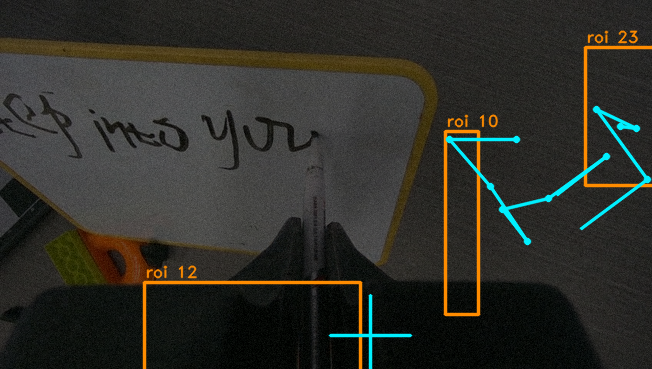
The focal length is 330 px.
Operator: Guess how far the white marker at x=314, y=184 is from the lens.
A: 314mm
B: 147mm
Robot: B: 147mm
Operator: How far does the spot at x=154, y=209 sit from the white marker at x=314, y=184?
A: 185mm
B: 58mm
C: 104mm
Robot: A: 185mm
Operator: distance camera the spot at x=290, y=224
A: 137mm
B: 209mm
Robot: A: 137mm
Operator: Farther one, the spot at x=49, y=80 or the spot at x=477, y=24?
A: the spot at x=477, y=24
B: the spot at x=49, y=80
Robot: A: the spot at x=477, y=24
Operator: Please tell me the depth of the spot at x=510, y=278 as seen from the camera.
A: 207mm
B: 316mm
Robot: B: 316mm
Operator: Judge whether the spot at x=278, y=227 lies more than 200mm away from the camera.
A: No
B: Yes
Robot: B: Yes
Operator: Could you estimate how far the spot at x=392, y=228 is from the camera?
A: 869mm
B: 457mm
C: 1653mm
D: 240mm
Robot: D: 240mm
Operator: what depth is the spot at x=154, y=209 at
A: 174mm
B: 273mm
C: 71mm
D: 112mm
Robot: B: 273mm
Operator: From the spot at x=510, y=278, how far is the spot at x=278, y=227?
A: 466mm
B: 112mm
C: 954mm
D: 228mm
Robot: D: 228mm
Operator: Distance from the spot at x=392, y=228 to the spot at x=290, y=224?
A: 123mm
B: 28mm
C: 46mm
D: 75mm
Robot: A: 123mm
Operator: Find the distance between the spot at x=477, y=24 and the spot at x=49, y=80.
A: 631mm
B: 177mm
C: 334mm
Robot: C: 334mm
